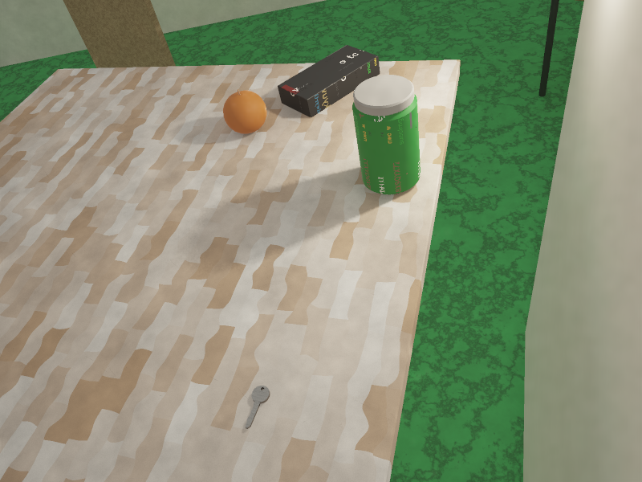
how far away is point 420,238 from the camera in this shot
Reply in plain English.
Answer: The depth of point 420,238 is 28.4 in.
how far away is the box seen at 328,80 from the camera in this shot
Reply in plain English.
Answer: The depth of the box seen at 328,80 is 38.3 in.
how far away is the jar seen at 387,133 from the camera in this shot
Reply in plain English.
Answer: The depth of the jar seen at 387,133 is 27.9 in.
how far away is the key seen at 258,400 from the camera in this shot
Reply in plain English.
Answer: The depth of the key seen at 258,400 is 23.3 in.
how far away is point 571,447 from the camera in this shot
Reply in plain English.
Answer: The depth of point 571,447 is 27.6 in.
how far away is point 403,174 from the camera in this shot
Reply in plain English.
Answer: The depth of point 403,174 is 29.9 in.
